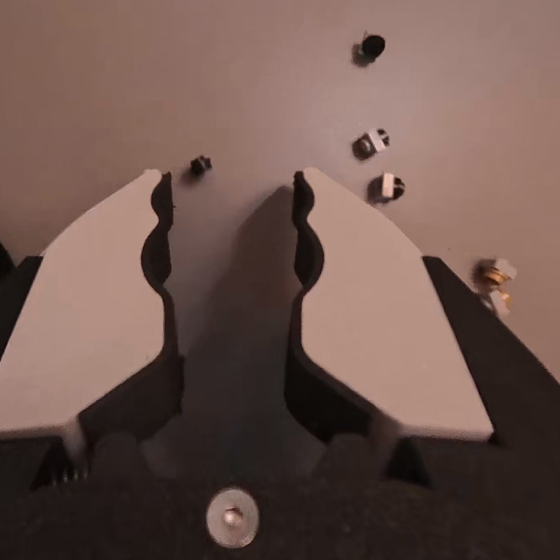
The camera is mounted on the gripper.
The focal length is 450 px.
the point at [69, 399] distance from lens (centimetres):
6.6
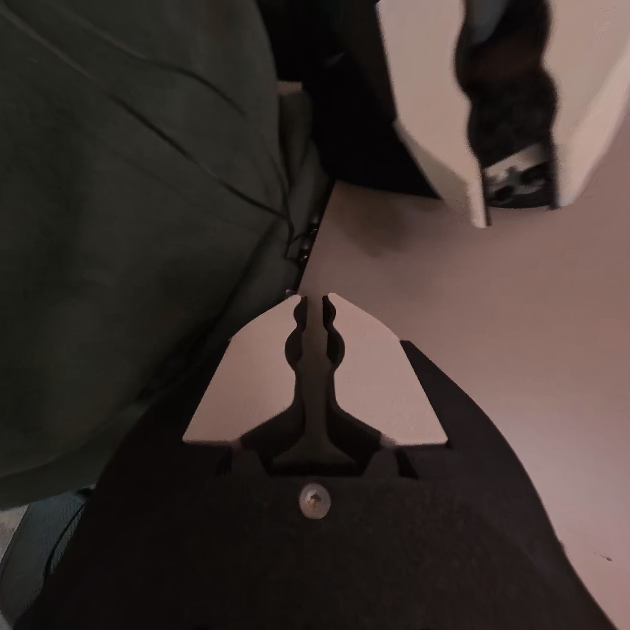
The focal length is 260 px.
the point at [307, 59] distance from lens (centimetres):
23.8
